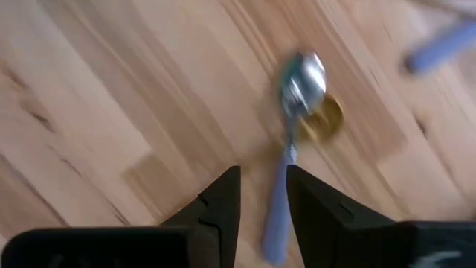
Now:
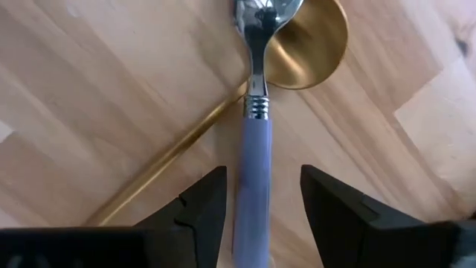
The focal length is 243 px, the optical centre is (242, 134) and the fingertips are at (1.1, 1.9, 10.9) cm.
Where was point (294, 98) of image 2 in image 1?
[313, 153]
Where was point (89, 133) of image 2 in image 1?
[191, 157]
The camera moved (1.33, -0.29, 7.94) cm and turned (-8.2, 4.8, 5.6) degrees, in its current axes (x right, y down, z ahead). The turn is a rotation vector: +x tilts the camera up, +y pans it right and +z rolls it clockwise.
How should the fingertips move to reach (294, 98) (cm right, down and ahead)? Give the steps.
Match in image 1: (313, 153)
Lens distortion: small, but the point shifts too little to triangulate reliably
Estimated depth: about 11.7 cm
Right of the camera = (x - centre x) * depth / focal length = (294 - 242) * 11.7 / 243 = 2.5 cm
Down from the camera = (y - centre y) * depth / focal length = (98 - 134) * 11.7 / 243 = -1.7 cm
Offset = (right, down, depth) - fingertips = (2.5, -1.7, 11.7) - (1.1, 1.9, 10.9) = (1.4, -3.6, 0.8) cm
Is that point where the fingertips would close? no
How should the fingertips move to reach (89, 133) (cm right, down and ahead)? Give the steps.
Match in image 1: (191, 157)
Lens distortion: small
Corrected for the turn = (191, 157) rotated by (8.2, -4.8, -5.6) degrees = (170, 128)
Disparity in x = 170 - 89 = 81 px
Pixels from centre = 170 - 242 = -72 px
Depth = (focal length * move right - pixels from centre * move ahead) / disparity = (243 * 1.33 - (-72) * 7.94) / 81 = (323.19 - (-571.68)) / 81 = 894.87 / 81 = 11.0 cm
Right of the camera = (x - centre x) * depth / focal length = (89 - 242) * 11.0 / 243 = -6.9 cm
Down from the camera = (y - centre y) * depth / focal length = (133 - 134) * 11.0 / 243 = 0.0 cm
Offset = (right, down, depth) - fingertips = (-6.9, 0.0, 11.0) - (1.1, 1.9, 10.9) = (-8.0, -1.9, 0.1) cm
Is that point where the fingertips would close? no
